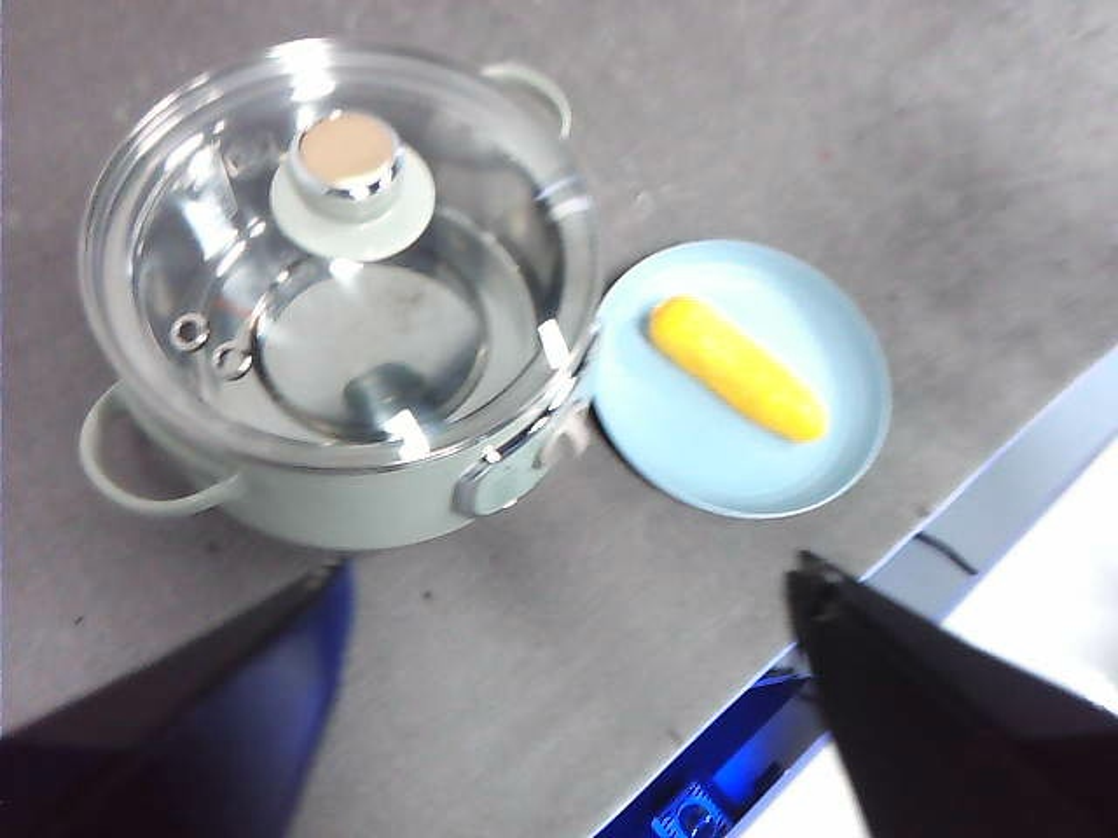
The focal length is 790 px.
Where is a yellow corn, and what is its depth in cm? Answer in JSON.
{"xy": [689, 330], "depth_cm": 50.9}
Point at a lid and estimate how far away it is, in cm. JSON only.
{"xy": [371, 341], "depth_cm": 46.6}
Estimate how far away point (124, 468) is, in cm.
46.0
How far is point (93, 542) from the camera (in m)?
0.44
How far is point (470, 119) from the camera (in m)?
0.43
